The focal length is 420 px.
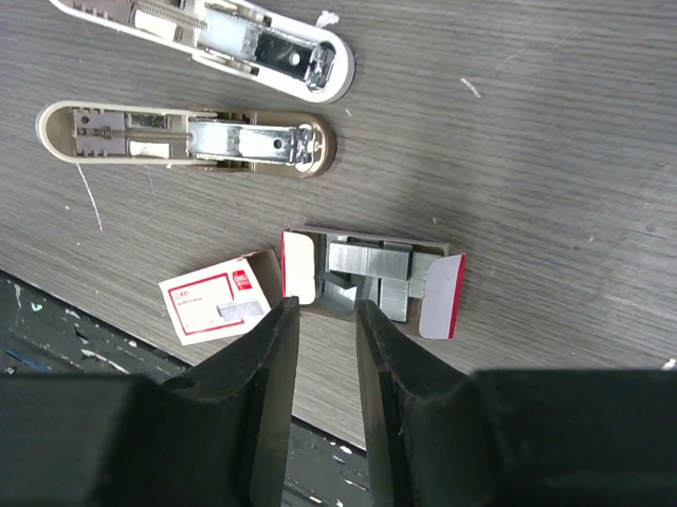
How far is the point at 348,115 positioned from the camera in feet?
0.569

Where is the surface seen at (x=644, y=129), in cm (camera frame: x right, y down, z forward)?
(10.2, -4.2, 13.5)

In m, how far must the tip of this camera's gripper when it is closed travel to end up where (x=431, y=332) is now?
0.045

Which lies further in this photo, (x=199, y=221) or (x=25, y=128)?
(x=25, y=128)

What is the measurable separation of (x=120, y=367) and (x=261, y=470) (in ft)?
0.790

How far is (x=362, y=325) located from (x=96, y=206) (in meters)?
0.205

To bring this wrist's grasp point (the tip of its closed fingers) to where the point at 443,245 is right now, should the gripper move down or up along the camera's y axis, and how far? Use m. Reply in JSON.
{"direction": "up", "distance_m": 0.023}

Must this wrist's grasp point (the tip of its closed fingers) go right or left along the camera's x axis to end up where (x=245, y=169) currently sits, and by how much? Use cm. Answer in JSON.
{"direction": "left", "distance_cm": 3.7}

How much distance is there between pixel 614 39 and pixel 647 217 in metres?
0.060

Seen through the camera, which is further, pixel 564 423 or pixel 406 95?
pixel 406 95

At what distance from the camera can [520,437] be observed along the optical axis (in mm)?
31

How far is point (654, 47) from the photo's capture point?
12.9cm

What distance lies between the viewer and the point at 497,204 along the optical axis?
15.8 centimetres

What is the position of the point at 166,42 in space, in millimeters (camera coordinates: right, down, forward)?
(-64, -83, 159)

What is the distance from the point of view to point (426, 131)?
0.163 metres

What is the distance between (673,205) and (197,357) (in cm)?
23.3

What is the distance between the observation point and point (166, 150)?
176 millimetres

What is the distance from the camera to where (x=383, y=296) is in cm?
17.4

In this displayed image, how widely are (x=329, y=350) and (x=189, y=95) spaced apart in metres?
0.143

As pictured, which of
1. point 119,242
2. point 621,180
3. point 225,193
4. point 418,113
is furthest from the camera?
point 119,242

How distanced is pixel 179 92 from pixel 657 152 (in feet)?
0.660

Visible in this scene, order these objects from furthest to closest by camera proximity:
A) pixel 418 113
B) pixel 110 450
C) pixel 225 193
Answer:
pixel 225 193 > pixel 418 113 > pixel 110 450

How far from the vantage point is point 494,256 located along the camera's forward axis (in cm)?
16.3

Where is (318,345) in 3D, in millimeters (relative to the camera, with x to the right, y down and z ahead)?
(-7, 44, 207)

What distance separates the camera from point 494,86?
0.149 m

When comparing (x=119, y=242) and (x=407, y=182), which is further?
(x=119, y=242)

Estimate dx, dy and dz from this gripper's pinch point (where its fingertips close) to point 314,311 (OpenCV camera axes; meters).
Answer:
(-0.006, 0.006, 0.040)
